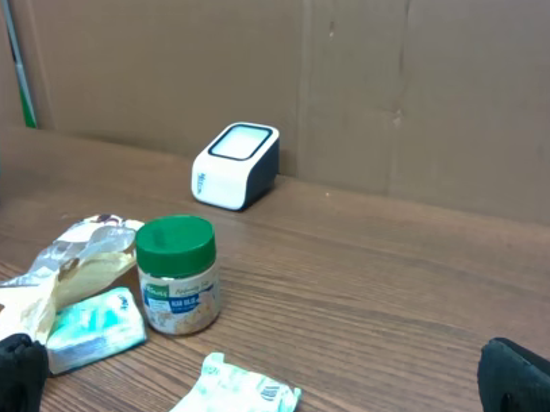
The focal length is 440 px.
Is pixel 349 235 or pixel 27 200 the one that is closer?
pixel 349 235

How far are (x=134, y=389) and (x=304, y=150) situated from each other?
448 mm

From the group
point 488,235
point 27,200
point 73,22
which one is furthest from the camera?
point 73,22

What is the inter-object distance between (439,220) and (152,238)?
37.9cm

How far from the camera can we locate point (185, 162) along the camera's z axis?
0.772 meters

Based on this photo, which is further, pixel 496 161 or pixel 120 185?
pixel 120 185

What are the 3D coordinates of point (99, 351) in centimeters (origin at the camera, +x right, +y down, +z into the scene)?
(-13.8, 11.5, 34.4)

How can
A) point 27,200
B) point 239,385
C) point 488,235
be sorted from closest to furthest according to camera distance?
point 239,385 → point 488,235 → point 27,200

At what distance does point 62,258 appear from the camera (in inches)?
15.22

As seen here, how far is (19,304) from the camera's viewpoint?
1.045 feet

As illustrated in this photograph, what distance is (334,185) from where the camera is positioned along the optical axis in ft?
2.222

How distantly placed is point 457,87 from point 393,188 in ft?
0.533

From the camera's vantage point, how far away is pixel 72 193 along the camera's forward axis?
647 millimetres

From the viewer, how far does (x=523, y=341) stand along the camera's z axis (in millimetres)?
372

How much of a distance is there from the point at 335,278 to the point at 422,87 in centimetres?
28.4

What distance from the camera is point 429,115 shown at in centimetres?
57.2

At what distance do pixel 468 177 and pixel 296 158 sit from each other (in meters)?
0.252

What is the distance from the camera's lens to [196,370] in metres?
0.340

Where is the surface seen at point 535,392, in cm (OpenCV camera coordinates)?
(4.6, 3.3, 7.8)

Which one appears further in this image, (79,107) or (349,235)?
(79,107)

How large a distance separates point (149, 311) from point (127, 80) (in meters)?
0.583

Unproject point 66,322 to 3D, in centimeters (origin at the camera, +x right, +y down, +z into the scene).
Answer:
(-16.4, 9.2, 34.5)

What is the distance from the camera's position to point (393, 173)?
62.6cm
